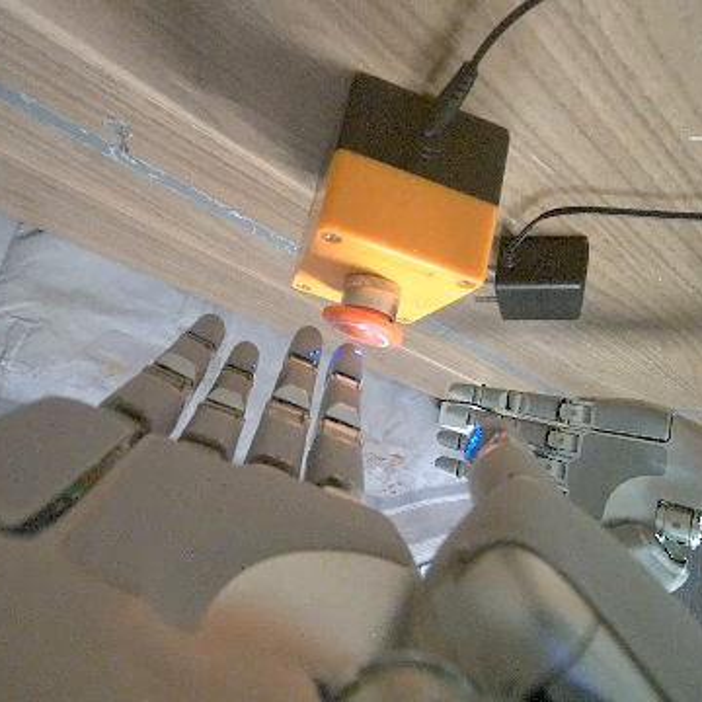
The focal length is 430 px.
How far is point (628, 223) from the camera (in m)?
0.219
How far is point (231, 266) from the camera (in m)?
0.436
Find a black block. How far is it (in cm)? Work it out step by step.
Location: (543, 281)
Edge pixels: (542, 236), (542, 318)
Size in pixels = 318 - 236 = 82 px
True size ~ 4.8 cm
Distance from the camera = focal length * true size / size in pixels = 430 * 4.8 / 82 = 25.2 cm
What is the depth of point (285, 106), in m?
0.204
